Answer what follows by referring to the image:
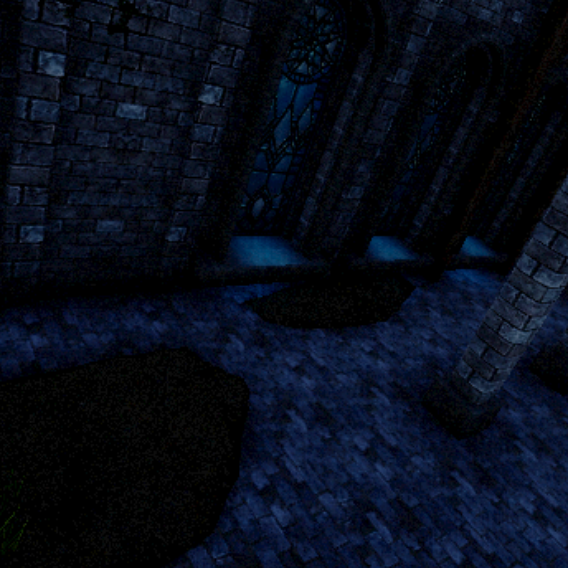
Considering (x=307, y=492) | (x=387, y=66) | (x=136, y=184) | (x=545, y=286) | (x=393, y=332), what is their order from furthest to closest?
(x=393, y=332) → (x=387, y=66) → (x=136, y=184) → (x=545, y=286) → (x=307, y=492)

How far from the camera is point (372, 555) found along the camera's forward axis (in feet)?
16.8

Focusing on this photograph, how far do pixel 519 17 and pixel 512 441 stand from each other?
6856 millimetres

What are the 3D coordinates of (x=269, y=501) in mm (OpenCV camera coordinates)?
(-133, 2127, 5284)

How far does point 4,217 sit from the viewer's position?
19.3 feet

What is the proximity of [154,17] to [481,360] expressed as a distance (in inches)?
220

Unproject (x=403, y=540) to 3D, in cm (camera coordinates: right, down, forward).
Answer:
(121, 257, 538)

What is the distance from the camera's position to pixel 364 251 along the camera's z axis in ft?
31.3

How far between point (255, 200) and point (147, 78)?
283cm

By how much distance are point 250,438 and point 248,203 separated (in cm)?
382

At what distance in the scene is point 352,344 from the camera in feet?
26.9

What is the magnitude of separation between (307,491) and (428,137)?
273 inches

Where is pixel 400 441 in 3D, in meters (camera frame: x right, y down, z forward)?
(1.46, 1.95, 6.64)

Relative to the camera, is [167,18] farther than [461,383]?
No

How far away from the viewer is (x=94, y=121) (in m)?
5.86

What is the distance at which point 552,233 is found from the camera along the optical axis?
5923 mm

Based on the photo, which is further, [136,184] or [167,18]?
[136,184]

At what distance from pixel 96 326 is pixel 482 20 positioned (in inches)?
294

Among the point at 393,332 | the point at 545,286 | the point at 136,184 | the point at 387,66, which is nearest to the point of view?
the point at 545,286

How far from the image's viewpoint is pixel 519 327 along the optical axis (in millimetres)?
6307

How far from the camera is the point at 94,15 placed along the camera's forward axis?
525 cm

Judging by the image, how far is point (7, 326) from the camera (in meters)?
6.20

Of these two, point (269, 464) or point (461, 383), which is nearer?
point (269, 464)
